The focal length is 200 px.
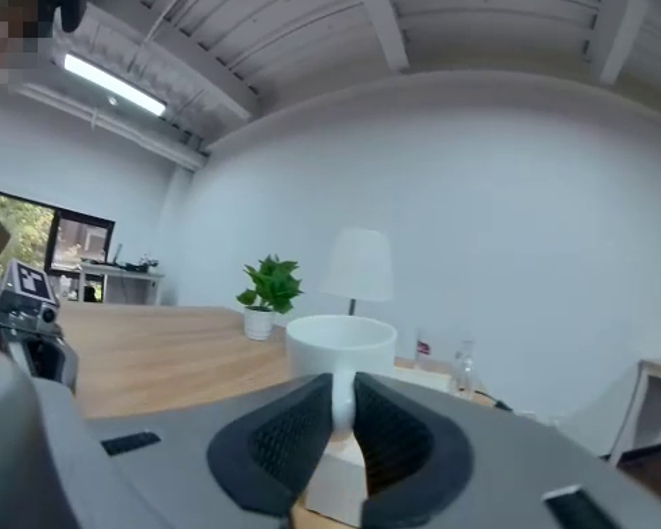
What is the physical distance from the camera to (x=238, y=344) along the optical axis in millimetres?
553

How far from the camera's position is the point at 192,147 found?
2.734 metres

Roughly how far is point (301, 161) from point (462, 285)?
5.034 feet

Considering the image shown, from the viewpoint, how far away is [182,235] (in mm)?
2546

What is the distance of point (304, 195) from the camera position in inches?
61.40

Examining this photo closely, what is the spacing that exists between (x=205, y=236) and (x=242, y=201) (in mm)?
697

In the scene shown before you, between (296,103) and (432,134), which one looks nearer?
(432,134)

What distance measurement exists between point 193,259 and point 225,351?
7.529 feet

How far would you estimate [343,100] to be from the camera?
1.565 meters

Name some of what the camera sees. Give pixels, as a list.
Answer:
- cup [343,331]

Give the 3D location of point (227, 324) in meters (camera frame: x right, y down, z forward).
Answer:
(-0.403, 0.230, 0.730)

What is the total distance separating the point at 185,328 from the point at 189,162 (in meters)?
3.069

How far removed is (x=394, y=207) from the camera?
1202 millimetres

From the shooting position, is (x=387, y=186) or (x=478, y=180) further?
(x=387, y=186)

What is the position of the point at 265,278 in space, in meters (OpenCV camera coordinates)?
(-0.203, 0.043, 0.618)

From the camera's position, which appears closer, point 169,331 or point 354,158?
point 169,331

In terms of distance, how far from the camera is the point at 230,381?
343 mm

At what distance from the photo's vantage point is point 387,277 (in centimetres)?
46.7
